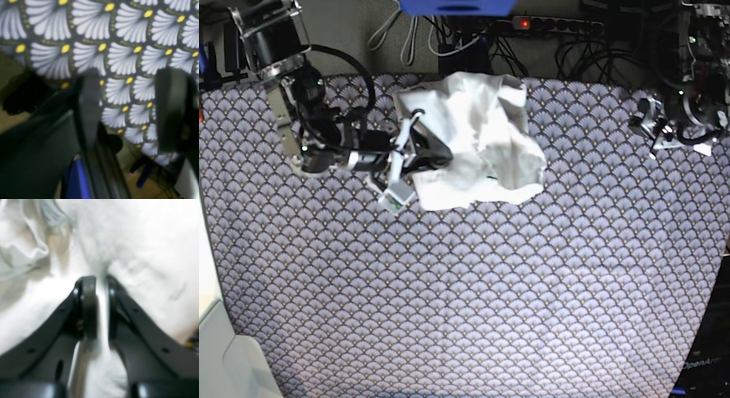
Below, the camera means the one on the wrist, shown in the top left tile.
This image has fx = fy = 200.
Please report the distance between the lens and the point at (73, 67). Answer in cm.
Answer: 14.2
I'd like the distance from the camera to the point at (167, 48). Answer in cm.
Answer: 15.1
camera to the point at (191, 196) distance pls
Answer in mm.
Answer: 236
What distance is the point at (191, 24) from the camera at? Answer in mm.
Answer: 143
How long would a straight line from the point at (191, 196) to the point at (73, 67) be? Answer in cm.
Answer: 21.2
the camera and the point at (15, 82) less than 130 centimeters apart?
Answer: yep
